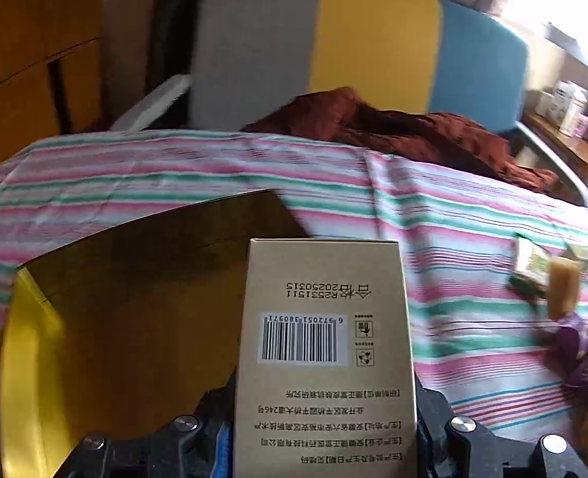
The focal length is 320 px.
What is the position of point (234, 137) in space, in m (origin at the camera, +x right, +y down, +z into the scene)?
(-0.100, -0.170, 0.516)

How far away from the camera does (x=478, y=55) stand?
82.5 centimetres

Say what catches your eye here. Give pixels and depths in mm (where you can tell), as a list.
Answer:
- open gold-lined box (23, 382)
- barcode (325, 329): 88 mm
- striped tablecloth (462, 234): 374 mm

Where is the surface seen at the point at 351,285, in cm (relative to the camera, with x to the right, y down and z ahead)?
(1.7, 1.4, 9.5)

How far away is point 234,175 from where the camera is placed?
426 mm

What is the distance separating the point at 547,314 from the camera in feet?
0.942

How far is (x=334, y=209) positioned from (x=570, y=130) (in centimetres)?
137.3

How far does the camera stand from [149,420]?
0.193m

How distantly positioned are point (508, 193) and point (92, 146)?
771mm

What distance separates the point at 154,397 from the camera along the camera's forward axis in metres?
0.206

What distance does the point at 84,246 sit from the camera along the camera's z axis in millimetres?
259

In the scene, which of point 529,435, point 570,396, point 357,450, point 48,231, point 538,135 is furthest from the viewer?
point 538,135

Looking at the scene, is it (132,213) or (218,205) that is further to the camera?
(132,213)

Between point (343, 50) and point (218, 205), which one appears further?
point (343, 50)

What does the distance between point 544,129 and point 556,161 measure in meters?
0.341

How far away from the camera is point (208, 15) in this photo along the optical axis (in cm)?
82.3

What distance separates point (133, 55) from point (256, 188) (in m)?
1.170

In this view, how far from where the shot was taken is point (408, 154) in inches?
22.82
